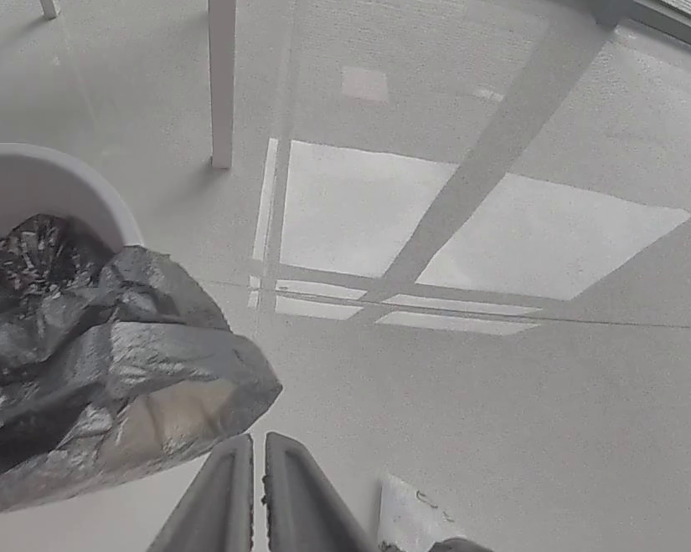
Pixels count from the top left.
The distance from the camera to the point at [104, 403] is 17.7 cm.
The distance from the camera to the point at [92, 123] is 51.4 cm.
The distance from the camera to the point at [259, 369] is 23.5 cm.
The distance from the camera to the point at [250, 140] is 56.0 cm.
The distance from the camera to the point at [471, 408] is 48.2 cm.
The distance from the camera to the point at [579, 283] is 58.7 cm.
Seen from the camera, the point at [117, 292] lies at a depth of 20.4 cm.
